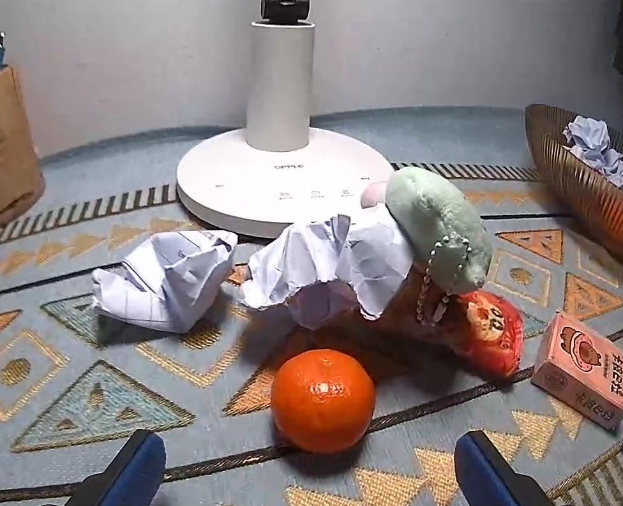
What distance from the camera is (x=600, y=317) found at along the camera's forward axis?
214mm

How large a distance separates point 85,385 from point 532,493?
176mm

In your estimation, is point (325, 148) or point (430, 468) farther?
point (325, 148)

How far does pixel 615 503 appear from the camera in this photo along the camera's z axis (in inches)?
4.49

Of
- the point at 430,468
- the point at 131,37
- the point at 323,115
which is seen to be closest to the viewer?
the point at 430,468

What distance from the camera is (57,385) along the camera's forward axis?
14.7cm

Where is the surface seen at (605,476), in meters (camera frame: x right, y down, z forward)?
(0.144, 0.098, 0.126)

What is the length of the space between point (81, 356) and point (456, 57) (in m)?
0.437

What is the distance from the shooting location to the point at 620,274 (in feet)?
0.854

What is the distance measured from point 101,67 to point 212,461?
0.326m

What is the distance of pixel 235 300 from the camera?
0.198m

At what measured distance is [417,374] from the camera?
0.170 metres

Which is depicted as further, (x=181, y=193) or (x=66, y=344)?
(x=181, y=193)

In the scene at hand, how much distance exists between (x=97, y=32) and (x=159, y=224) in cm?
19.5

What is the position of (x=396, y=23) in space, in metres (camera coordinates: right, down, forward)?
(0.083, -0.234, 0.339)

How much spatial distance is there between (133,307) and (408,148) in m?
0.304

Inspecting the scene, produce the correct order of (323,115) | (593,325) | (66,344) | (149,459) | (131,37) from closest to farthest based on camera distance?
(149,459)
(66,344)
(593,325)
(131,37)
(323,115)

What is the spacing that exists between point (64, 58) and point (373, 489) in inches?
15.07

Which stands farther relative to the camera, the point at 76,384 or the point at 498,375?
the point at 498,375

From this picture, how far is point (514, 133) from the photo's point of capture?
1.433ft

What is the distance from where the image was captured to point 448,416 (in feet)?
0.502

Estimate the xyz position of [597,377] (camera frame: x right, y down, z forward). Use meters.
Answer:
(0.144, 0.054, 0.151)

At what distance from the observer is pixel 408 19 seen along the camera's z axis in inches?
13.34
